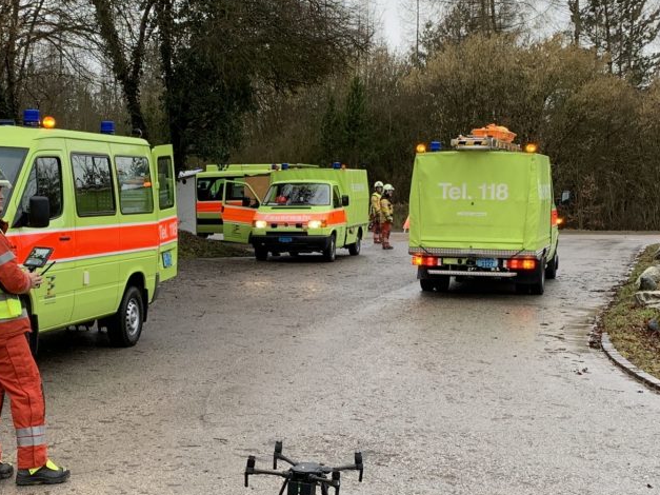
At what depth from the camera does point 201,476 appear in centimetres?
605

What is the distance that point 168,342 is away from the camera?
11.4m

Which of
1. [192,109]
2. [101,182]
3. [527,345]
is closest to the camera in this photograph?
[101,182]

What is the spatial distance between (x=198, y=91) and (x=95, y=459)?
2215 cm

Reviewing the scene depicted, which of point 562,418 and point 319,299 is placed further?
point 319,299

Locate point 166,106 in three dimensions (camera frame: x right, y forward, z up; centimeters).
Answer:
(-476, 2798, 411)

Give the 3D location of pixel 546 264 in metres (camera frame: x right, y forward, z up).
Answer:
(4.27, 19.72, -0.35)

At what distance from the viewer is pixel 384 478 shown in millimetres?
6196

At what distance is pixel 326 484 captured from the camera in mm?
5270

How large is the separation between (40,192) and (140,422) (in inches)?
109

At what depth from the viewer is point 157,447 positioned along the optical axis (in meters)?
6.73

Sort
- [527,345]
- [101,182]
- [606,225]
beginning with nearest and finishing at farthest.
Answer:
[101,182] < [527,345] < [606,225]

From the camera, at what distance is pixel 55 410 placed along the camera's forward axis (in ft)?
25.5

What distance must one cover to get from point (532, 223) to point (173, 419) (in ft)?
33.3

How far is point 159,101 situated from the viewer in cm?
2863

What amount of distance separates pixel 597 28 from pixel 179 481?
4610 cm

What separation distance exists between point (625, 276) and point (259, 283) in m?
7.75

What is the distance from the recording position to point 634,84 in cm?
4632

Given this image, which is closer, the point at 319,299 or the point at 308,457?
the point at 308,457

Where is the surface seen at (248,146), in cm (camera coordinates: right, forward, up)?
(-384, 4563, 475)

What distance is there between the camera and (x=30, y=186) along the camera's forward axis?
29.1ft

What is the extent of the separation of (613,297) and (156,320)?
8.26m

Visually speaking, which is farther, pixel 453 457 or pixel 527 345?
pixel 527 345
